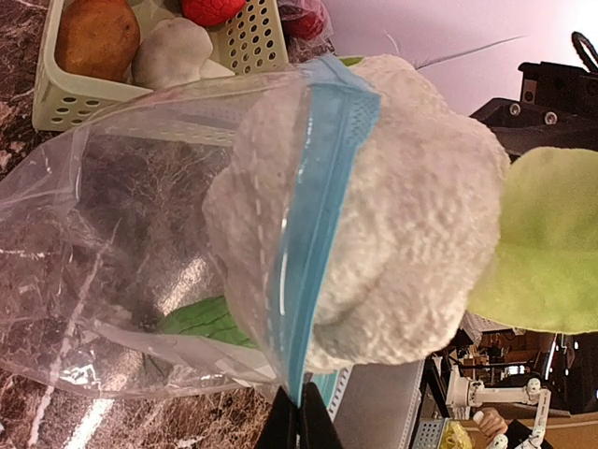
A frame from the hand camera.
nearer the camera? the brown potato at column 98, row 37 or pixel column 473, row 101 brown potato at column 98, row 37
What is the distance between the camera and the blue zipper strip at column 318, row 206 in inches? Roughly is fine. 3
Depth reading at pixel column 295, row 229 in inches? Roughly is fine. 3
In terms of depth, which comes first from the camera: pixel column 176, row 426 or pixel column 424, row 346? pixel column 424, row 346
